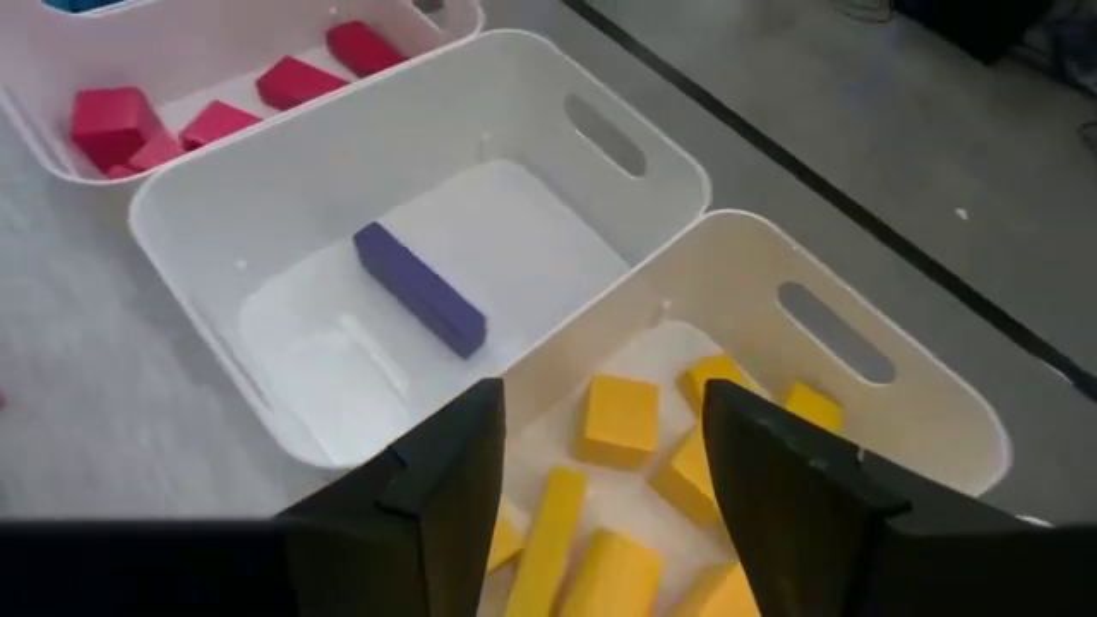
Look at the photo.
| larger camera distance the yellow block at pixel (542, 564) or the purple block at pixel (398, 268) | the purple block |
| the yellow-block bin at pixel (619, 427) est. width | 0.03 metres |
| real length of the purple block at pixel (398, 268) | 0.08 metres |
